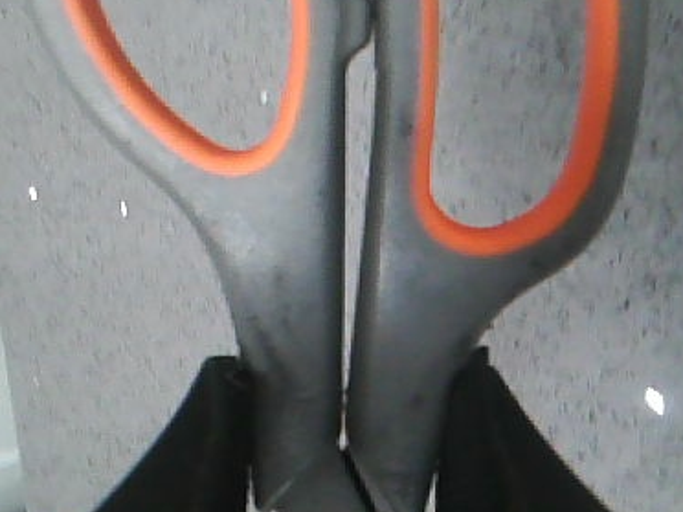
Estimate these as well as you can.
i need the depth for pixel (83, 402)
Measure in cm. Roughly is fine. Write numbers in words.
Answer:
fifty-one centimetres
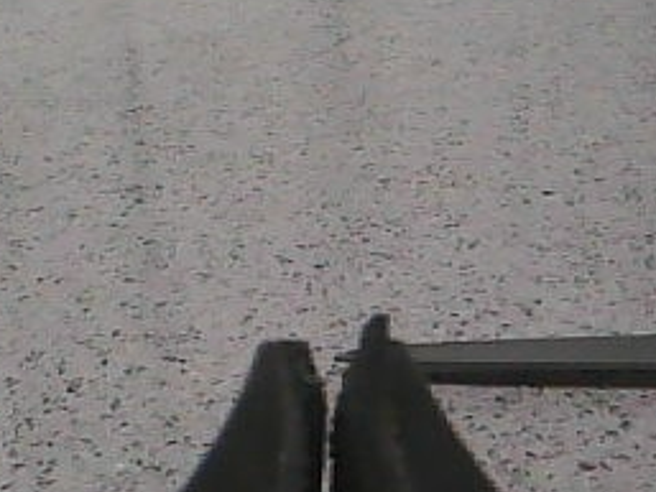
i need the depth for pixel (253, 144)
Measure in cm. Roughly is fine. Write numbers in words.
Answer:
forty-one centimetres
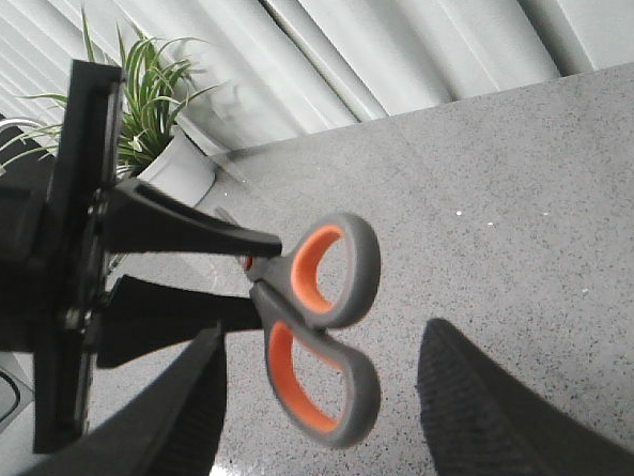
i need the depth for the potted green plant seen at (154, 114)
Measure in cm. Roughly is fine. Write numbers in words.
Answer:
one hundred five centimetres
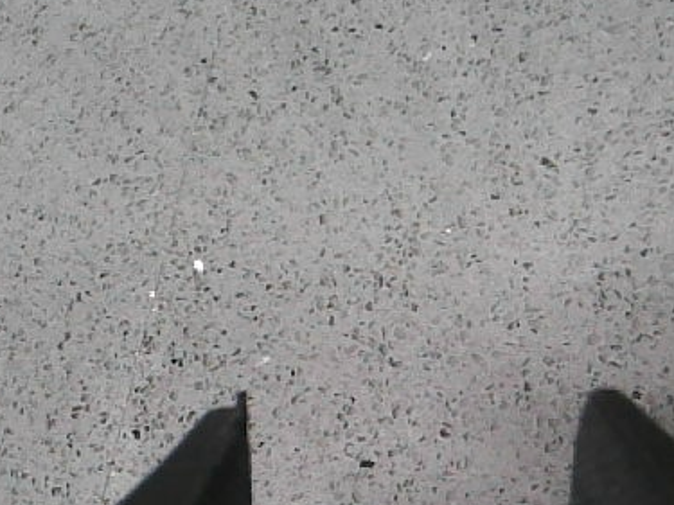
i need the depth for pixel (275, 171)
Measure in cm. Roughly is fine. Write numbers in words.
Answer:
twenty-nine centimetres
